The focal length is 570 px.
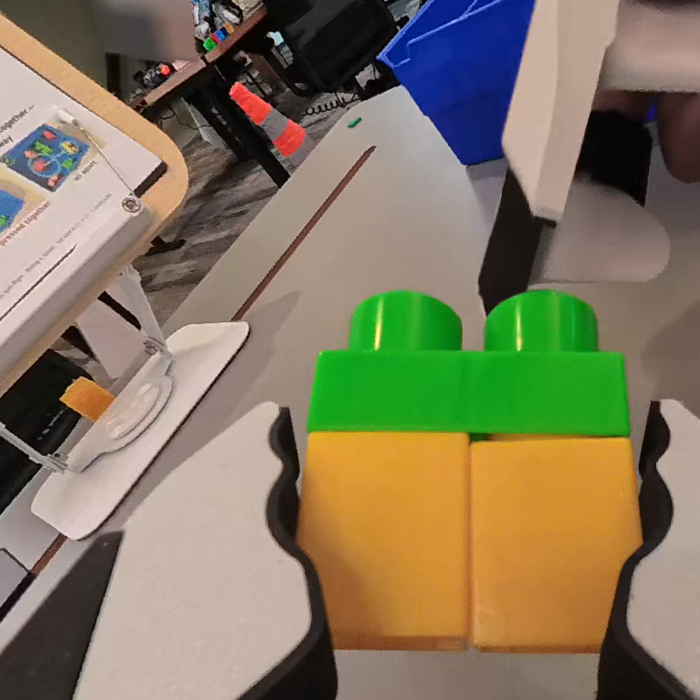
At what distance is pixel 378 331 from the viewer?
5.06 inches

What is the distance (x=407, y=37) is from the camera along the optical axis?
1.584 ft

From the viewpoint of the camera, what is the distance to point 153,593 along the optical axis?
0.080 m

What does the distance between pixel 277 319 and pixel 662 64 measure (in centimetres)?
44.1

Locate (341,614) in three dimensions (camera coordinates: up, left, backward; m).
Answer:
(-0.048, 0.001, -0.098)

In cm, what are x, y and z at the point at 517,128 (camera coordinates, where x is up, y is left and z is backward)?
(4.5, -3.6, -12.3)

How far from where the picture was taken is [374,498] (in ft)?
0.352

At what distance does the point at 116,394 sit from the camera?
673mm

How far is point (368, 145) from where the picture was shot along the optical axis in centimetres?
71.8

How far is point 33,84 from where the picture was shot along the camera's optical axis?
1.668 feet

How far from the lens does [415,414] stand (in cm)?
11.3

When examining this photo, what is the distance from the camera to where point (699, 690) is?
0.052 m

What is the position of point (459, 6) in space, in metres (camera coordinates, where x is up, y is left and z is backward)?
(0.276, -0.100, -0.516)
